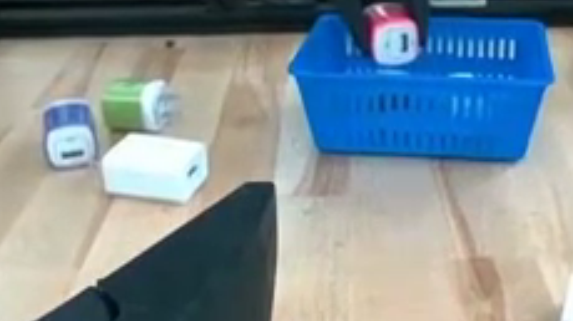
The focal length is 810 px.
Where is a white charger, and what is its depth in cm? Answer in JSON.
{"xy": [153, 165], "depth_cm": 44.2}
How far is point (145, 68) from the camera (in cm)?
63.2
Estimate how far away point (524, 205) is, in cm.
44.2
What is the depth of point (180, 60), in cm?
65.0
